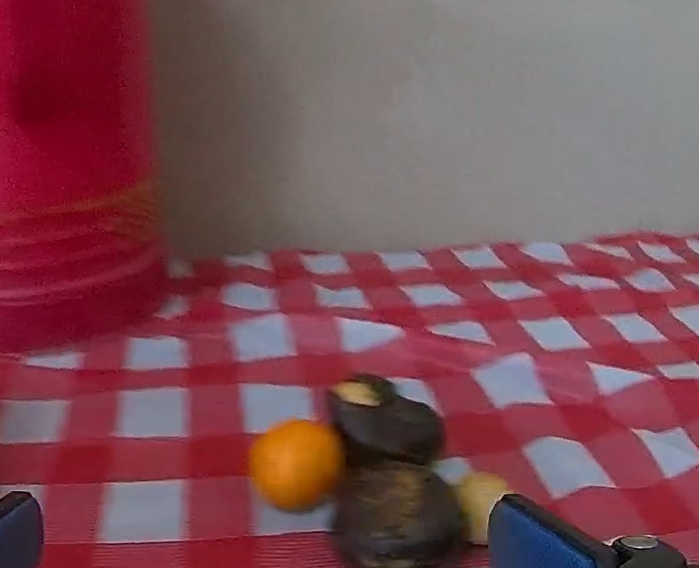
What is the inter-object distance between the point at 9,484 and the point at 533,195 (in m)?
0.43

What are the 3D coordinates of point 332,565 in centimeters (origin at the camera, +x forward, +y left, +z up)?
(20.8, 0.4, -8.9)

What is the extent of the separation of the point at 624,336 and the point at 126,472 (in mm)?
274

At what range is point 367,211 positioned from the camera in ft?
1.65

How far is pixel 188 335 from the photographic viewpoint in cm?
35.5

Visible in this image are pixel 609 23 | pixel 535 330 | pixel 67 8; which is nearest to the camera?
pixel 67 8

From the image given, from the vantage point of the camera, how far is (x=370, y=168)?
0.49 metres

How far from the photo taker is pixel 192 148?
462mm

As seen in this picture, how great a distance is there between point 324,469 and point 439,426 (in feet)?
0.17

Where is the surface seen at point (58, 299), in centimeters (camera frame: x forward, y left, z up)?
(32.6, 14.6, -0.6)

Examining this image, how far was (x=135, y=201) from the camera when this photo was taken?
350 millimetres

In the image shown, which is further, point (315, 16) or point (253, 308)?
point (315, 16)

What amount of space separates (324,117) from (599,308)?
0.23m

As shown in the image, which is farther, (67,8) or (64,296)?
(64,296)

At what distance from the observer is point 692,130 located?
21.16 inches

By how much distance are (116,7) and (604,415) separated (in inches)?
11.78

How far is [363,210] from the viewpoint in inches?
19.79

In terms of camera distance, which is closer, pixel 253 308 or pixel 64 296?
pixel 64 296

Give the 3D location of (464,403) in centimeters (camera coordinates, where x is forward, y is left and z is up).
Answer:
(30.1, -5.1, -5.2)

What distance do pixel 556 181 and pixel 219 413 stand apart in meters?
0.35

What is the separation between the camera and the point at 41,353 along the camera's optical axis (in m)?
0.33

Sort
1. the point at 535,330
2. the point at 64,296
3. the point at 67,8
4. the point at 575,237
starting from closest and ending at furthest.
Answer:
1. the point at 67,8
2. the point at 64,296
3. the point at 535,330
4. the point at 575,237

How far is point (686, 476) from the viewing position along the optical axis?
24.9 centimetres
